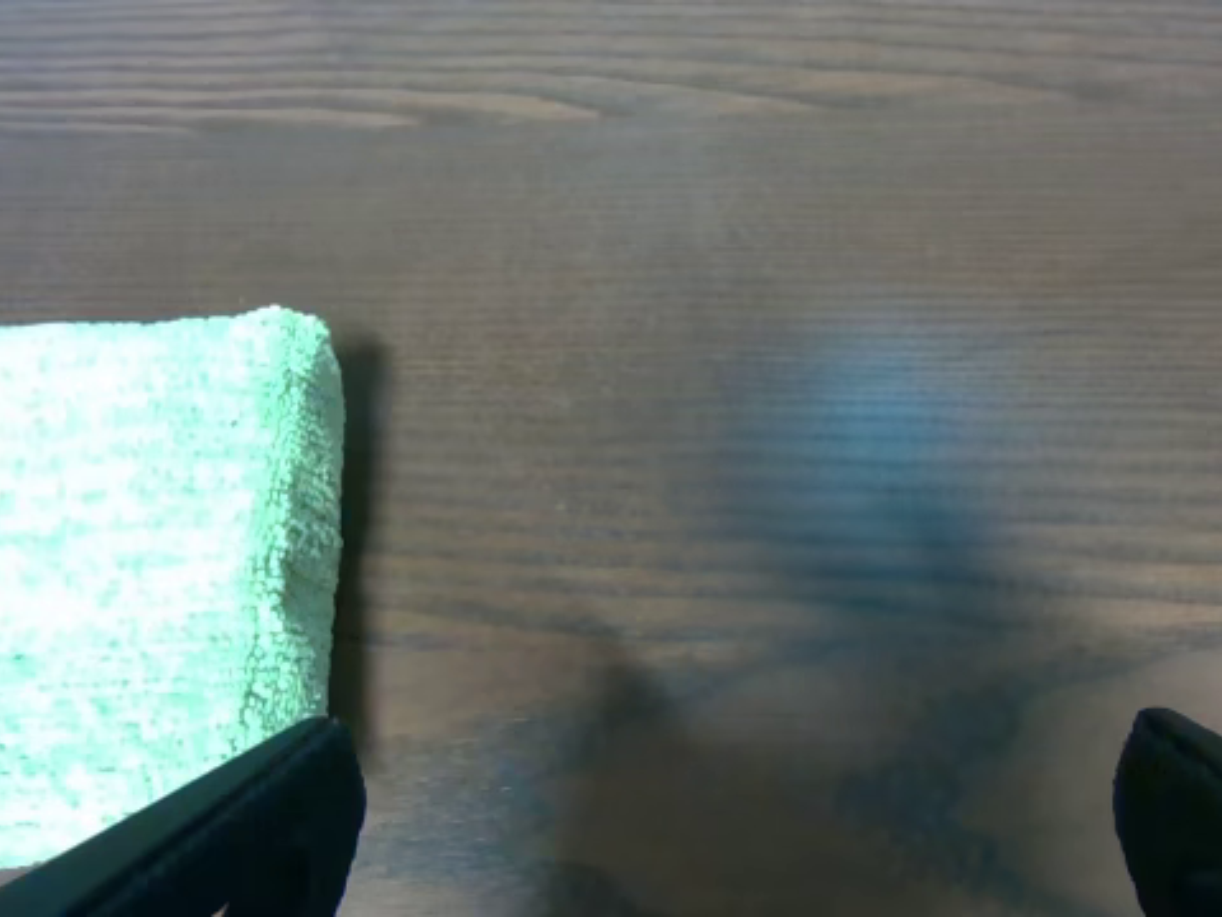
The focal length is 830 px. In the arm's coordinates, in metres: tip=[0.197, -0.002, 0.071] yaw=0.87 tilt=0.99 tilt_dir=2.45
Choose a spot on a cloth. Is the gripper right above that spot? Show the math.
Cloth: pixel (126, 447)
Going straight down, the gripper lands at: (721, 835)
Error right in the image ≈ -0.123 m
Error up in the image ≈ 0.066 m
Image right, in the arm's axes = (cos(yaw), sin(yaw)) = (cos(0.87), sin(0.87)) = (0.645, 0.764)
Image up, in the arm's axes = (-sin(yaw), cos(yaw)) = (-0.764, 0.645)
Move = error right × image right + error up × image up = -0.123 × (0.645, 0.764) + 0.066 × (-0.764, 0.645) = (-0.130, -0.051) m
New position = tip + move = (0.197, -0.002) + (-0.130, -0.051) = (0.067, -0.053) m
Length of the move = √((-0.130)² + (-0.051)²) = 0.140 m
Lined up (within 0.02 m)? 0.140 ≥ 0.02, so no
